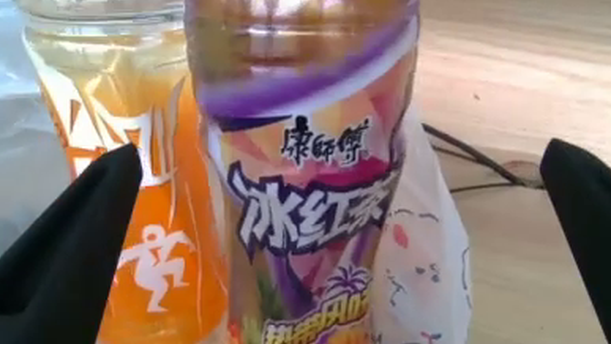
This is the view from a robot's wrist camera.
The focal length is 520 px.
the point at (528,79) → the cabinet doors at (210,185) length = no cabinet doors visible
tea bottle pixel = (308,196)
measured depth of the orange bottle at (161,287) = 19.1 cm
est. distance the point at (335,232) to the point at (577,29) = 34.8 cm
